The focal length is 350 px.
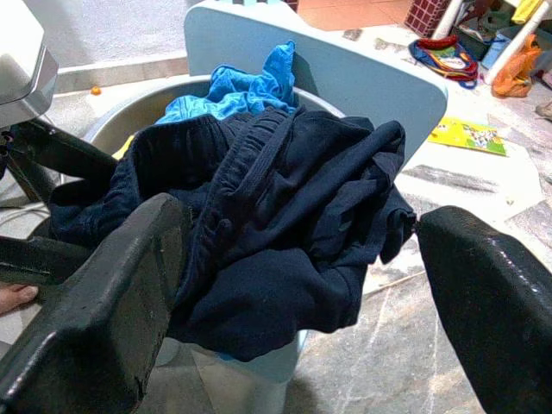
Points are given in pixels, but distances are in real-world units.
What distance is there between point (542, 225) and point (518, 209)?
0.081 meters

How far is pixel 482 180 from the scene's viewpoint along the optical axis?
3.866 ft

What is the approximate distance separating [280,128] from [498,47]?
5.544 feet

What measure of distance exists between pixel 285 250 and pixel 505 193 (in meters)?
1.166

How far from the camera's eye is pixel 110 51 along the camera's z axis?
1196 mm

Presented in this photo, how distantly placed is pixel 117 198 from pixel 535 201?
1333 millimetres

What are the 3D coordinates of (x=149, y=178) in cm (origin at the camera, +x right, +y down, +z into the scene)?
(-9.6, -2.1, 26.4)

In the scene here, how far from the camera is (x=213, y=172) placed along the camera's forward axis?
0.887 feet

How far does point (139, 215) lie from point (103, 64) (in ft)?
4.493

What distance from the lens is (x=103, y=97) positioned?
1232 millimetres

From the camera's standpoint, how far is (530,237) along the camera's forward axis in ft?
3.462

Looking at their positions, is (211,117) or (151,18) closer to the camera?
(211,117)

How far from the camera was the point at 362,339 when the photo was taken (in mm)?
822

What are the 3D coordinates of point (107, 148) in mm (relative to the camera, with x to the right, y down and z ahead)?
(-184, -63, 376)

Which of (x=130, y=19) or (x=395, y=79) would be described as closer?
(x=395, y=79)

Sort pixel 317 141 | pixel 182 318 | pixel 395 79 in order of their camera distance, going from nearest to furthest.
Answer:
pixel 182 318
pixel 317 141
pixel 395 79

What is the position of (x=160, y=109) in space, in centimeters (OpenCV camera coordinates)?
(-14.2, -11.8, 42.4)

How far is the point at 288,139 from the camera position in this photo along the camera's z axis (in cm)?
28.8

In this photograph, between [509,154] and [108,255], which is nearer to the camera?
[108,255]

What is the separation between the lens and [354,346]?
2.660 ft

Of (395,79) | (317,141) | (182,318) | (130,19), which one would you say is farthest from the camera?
(130,19)

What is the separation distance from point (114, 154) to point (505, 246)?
0.375m

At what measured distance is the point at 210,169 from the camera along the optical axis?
270 mm
